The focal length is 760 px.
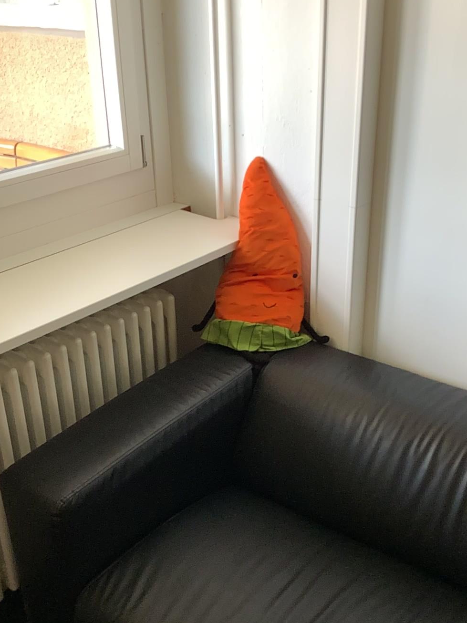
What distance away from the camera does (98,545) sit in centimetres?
162

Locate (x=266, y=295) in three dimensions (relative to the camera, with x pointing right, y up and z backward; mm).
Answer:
(87, 42, -1974)

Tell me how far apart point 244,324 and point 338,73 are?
2.14 feet

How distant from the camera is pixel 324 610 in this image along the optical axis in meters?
1.50

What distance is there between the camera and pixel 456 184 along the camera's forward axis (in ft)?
5.56

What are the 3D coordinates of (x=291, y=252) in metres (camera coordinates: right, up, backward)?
(0.15, 0.16, -2.01)

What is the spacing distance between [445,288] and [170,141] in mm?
898

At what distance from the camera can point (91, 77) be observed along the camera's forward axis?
2257mm

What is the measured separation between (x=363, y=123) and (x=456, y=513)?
0.90 meters

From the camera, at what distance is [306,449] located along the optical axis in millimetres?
1791

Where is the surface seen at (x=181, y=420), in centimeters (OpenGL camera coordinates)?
(-13, -26, -180)

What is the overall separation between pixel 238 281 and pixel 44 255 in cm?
49

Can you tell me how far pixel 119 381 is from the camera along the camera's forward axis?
202 cm

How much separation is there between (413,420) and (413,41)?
2.74ft

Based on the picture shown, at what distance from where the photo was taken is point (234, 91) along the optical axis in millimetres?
2002

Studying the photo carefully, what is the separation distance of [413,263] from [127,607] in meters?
1.02

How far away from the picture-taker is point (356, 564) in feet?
5.44

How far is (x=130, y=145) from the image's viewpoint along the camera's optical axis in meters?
2.17
